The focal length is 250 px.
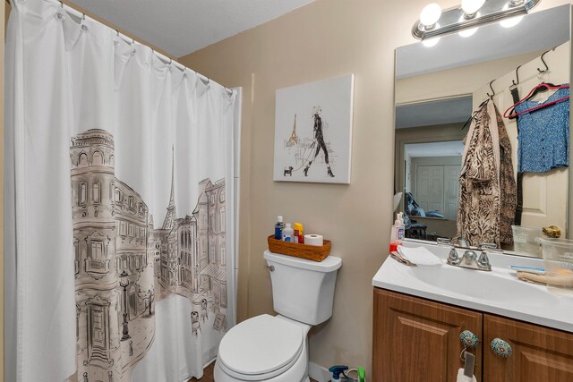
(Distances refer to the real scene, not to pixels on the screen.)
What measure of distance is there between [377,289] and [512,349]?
0.40 m

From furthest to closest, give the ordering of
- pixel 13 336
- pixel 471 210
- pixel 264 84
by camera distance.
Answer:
pixel 264 84 → pixel 471 210 → pixel 13 336

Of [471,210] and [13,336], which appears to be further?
[471,210]

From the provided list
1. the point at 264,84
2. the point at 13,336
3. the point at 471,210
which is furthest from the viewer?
the point at 264,84

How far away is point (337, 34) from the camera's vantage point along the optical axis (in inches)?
60.1

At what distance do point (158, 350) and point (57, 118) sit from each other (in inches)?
49.4

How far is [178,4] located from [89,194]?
52.5 inches

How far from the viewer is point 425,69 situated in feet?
4.30

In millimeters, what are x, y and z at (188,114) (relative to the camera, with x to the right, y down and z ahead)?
(-600, -466, 1550)

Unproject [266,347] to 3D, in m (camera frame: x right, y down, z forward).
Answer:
(-0.10, 0.75, 1.20)

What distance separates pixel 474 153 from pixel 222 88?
5.19 ft

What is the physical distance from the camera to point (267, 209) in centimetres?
183

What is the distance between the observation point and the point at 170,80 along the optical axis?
145 centimetres

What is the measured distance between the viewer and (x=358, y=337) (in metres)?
1.48

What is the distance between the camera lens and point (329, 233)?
5.16ft

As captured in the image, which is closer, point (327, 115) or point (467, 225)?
point (467, 225)

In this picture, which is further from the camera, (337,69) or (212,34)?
(212,34)

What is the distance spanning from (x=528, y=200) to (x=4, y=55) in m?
2.18

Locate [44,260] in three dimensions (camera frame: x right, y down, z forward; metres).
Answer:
(-0.95, 0.27, 1.00)

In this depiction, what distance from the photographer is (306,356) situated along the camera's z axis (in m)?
1.29

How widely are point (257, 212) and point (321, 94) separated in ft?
3.05

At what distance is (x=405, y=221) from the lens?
4.46 feet

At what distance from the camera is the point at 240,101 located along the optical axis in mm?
1914
